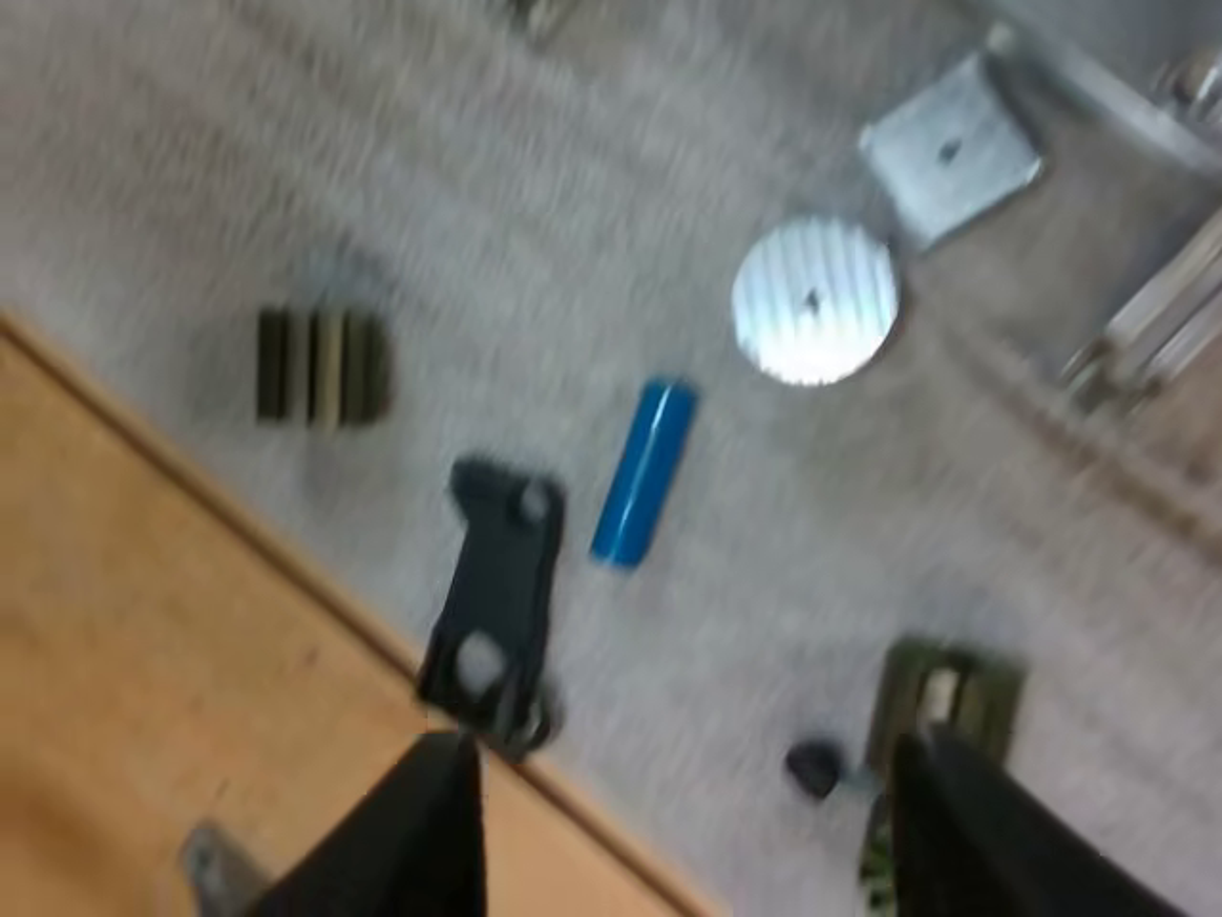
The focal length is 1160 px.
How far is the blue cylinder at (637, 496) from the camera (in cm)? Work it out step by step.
True size: about 6.5 cm
Edges: (614, 565), (676, 380)
Size in the image = sqrt((676 - 614)^2 + (565 - 380)^2) = 195 px
Distance from the camera = focal length * true size / size in the image = 1160 * 6.5 / 195 = 38.7 cm
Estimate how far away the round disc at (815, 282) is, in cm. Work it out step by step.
True size: about 4.9 cm
Edges: (815, 218), (815, 384)
Size in the image = 384 - 218 = 166 px
Distance from the camera = focal length * true size / size in the image = 1160 * 4.9 / 166 = 34.2 cm
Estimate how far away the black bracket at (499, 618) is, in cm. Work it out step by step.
True size: about 9.1 cm
Edges: (482, 735), (522, 475)
Size in the image = sqrt((522 - 482)^2 + (735 - 475)^2) = 263 px
Distance from the camera = focal length * true size / size in the image = 1160 * 9.1 / 263 = 40.1 cm
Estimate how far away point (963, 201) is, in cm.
33.5
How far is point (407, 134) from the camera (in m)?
0.41
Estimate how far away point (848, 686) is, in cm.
38.2
